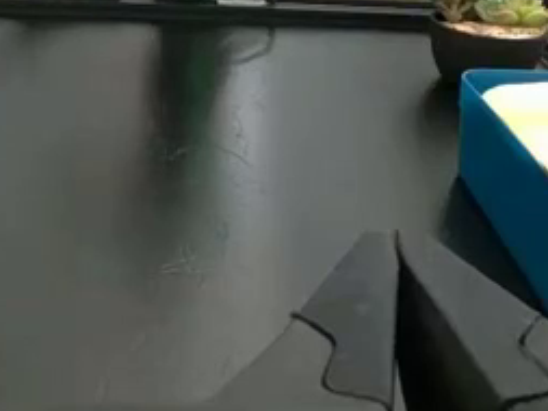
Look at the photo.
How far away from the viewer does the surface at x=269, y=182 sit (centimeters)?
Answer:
44.1
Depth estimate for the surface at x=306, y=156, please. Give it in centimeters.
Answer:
47.4
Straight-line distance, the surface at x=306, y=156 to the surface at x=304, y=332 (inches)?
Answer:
15.9
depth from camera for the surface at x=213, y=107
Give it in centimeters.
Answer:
52.9
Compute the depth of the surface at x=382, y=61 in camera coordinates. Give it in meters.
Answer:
0.641
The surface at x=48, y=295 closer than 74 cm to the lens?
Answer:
yes
